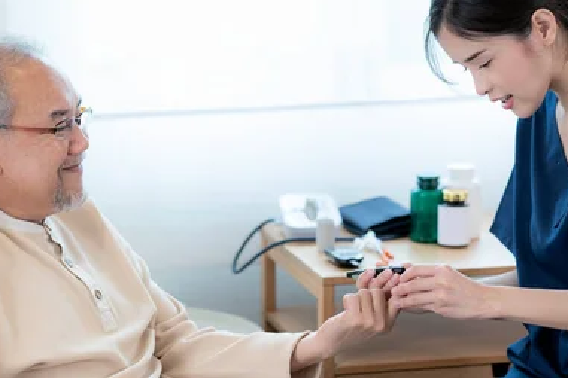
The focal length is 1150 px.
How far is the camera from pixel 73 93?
66.1 inches

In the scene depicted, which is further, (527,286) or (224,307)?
(224,307)

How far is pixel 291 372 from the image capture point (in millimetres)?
1794

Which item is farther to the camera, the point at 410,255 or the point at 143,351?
the point at 410,255

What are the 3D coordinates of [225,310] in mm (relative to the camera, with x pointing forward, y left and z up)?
(3103, 158, -329)

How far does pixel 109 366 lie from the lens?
1.65 meters

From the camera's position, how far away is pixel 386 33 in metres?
3.00

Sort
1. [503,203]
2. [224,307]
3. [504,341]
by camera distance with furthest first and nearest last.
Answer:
1. [224,307]
2. [504,341]
3. [503,203]

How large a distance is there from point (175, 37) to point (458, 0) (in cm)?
132

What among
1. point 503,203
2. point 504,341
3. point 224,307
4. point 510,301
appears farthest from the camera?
point 224,307

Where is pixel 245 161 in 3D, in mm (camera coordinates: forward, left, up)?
(3019, 102, 72)

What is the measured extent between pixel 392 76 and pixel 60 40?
2.85 feet

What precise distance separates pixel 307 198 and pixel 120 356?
3.89 ft

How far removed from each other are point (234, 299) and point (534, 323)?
1.57 metres

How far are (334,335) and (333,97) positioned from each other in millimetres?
1326

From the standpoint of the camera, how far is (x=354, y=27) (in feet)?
9.76

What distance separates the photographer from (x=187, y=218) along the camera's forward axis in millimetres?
3026

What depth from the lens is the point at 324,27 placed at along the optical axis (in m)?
2.95

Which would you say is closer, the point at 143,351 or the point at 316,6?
the point at 143,351

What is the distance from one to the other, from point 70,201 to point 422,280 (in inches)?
20.6

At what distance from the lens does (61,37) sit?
9.14 feet

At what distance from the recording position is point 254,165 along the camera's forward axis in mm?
3028

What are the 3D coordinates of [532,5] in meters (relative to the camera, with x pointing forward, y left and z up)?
(1.64, -0.36, 0.26)
